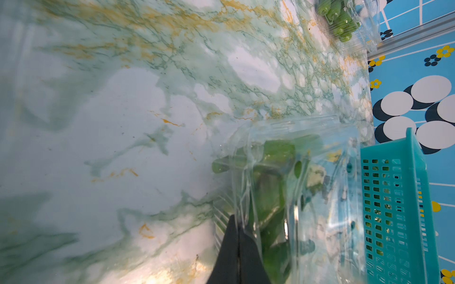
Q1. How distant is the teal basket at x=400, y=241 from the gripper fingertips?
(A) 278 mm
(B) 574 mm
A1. A

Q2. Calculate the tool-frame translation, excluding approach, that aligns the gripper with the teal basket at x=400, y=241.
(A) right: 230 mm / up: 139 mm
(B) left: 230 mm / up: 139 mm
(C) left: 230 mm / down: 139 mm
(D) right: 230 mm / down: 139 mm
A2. D

